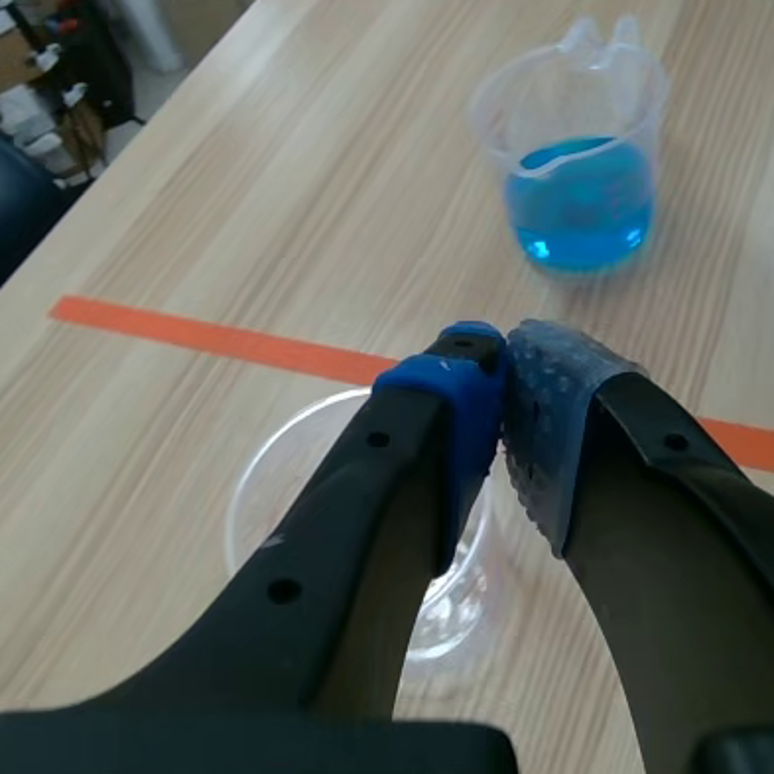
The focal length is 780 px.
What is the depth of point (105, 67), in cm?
211.6
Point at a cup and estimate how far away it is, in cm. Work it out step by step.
Position in the image: (566, 121)
Edges: (549, 48), (631, 257)
Size in pixels = sqrt((631 - 549)^2 + (257 - 48)^2) = 225 px
Real size ≈ 11.4 cm
Depth = focal length * real size / size in pixels = 780 * 11.4 / 225 = 39.5 cm
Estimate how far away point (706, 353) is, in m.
0.361
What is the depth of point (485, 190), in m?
0.474
